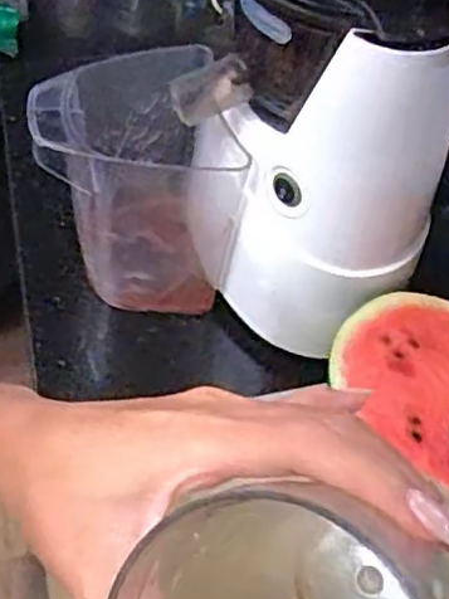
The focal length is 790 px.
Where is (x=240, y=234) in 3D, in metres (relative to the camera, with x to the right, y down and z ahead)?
(0.011, -0.046, 0.543)

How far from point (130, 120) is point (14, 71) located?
24.0cm

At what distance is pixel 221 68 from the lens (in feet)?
1.67

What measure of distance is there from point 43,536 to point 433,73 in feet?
1.00

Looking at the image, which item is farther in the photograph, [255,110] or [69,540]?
[255,110]

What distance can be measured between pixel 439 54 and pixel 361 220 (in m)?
0.11

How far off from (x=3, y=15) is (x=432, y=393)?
55.8cm

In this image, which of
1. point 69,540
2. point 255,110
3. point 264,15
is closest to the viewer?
point 69,540

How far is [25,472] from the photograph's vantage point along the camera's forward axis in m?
0.28

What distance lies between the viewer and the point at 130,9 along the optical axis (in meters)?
1.10

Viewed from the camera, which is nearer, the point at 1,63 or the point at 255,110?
the point at 255,110

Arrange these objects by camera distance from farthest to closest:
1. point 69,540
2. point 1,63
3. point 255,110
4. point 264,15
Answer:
point 1,63
point 255,110
point 264,15
point 69,540

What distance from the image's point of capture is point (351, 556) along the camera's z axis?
12.88 inches

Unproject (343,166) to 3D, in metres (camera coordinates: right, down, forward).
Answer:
(0.071, -0.080, 0.466)

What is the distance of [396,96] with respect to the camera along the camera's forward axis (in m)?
0.43

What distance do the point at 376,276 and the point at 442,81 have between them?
14.0cm

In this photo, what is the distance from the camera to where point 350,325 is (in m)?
0.51

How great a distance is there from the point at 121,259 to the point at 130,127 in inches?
4.71

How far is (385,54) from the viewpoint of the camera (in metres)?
0.41

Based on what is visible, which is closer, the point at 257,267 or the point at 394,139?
the point at 394,139

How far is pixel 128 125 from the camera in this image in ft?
2.02

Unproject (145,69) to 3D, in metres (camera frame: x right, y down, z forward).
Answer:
(-0.060, -0.173, 0.575)

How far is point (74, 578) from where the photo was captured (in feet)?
0.86
